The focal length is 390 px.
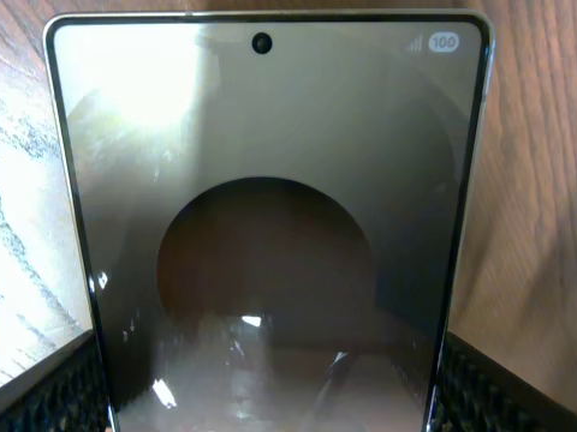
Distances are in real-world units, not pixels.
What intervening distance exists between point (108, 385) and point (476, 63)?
107 mm

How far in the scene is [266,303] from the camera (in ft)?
0.285

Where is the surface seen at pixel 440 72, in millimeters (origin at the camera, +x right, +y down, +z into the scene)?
(28, -26, 72)

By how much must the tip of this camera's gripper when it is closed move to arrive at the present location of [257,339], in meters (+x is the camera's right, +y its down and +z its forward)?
(-0.003, -0.006, -0.005)

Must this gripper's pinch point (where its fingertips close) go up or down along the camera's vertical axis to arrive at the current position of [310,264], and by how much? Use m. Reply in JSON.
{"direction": "up", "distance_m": 0.024}

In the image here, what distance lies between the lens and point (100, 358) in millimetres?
91

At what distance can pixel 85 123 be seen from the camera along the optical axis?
0.243ft

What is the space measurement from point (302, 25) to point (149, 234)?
0.051 meters

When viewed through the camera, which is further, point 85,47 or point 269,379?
point 269,379

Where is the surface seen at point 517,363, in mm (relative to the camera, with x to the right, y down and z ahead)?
(196, 126, 336)

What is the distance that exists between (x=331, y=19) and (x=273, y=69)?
13 millimetres

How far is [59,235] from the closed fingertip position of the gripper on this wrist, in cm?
13.3

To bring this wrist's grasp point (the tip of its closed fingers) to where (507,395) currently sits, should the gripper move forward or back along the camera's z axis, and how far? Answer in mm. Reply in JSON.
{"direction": "back", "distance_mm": 24}

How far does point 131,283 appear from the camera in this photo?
8.5cm

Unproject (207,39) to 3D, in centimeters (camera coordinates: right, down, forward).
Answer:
(-1.5, -3.2, 6.9)

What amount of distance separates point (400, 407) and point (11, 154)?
173mm

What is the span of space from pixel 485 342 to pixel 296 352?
27.7 centimetres

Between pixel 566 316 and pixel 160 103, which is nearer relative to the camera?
pixel 160 103

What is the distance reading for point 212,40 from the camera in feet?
0.228

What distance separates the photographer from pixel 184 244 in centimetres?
8.2

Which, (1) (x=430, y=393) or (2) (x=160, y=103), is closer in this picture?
(2) (x=160, y=103)

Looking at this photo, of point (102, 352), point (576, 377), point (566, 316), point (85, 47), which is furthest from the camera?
point (576, 377)

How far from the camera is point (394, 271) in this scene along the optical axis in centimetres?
8.5

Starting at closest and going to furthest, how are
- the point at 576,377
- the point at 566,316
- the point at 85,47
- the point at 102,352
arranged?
the point at 85,47 → the point at 102,352 → the point at 566,316 → the point at 576,377

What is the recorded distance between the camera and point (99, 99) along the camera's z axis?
0.239ft

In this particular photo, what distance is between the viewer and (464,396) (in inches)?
3.37

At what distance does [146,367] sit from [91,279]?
0.025m
